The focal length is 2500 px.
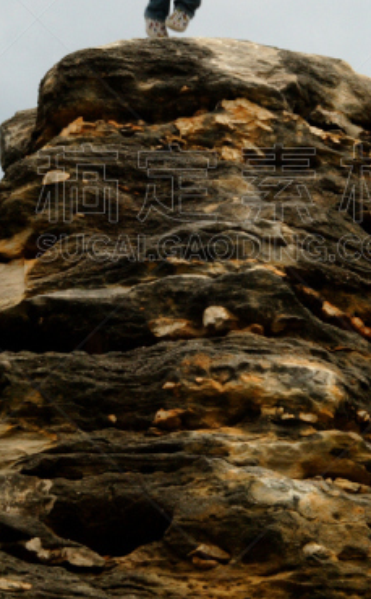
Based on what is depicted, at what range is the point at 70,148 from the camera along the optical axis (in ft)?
58.3

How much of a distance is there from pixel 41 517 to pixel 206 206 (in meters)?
4.16

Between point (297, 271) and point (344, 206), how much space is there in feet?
6.49

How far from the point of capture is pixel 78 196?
672 inches

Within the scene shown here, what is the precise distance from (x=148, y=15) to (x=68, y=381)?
8.40 m

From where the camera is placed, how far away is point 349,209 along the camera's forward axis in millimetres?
18268

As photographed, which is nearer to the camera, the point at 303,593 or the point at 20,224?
the point at 303,593

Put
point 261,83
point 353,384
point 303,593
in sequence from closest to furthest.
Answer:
1. point 303,593
2. point 353,384
3. point 261,83

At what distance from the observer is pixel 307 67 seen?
2048 cm

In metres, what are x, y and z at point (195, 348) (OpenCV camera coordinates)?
(0.06, 0.29, 14.67)

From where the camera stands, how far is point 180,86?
18863 mm

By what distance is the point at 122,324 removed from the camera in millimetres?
15431

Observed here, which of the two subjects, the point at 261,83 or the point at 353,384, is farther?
the point at 261,83

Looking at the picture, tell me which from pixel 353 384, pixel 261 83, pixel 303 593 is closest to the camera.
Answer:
pixel 303 593

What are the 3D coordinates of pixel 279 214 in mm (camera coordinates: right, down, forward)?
(645, -583, 17122)

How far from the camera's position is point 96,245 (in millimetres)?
16588

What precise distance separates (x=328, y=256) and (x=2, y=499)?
164 inches

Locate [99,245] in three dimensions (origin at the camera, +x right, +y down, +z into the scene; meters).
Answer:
(-0.57, -0.36, 16.59)

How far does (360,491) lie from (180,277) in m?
2.25

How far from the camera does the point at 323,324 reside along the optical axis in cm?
1589

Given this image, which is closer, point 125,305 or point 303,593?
point 303,593

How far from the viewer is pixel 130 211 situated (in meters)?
17.0

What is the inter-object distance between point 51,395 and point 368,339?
3.03 meters
